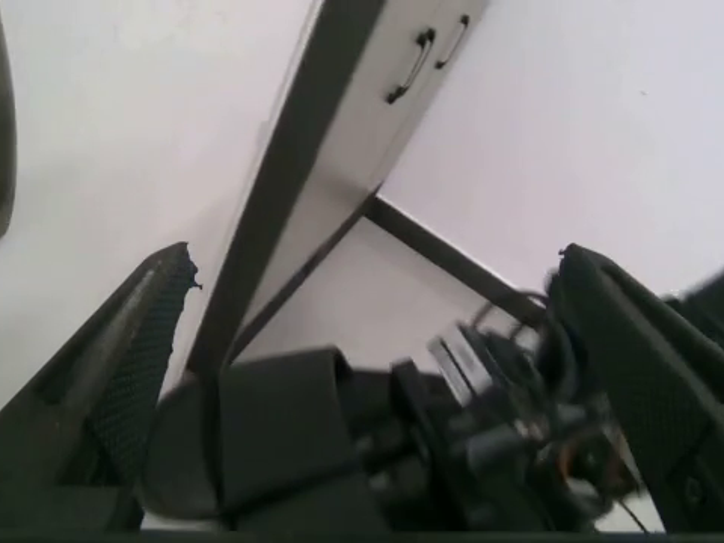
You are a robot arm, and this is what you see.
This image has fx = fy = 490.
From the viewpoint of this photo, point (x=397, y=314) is 1.4 m away.
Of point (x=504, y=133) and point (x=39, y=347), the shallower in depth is point (x=39, y=347).
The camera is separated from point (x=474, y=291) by 1.6 m.
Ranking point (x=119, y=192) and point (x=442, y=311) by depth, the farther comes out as point (x=442, y=311).
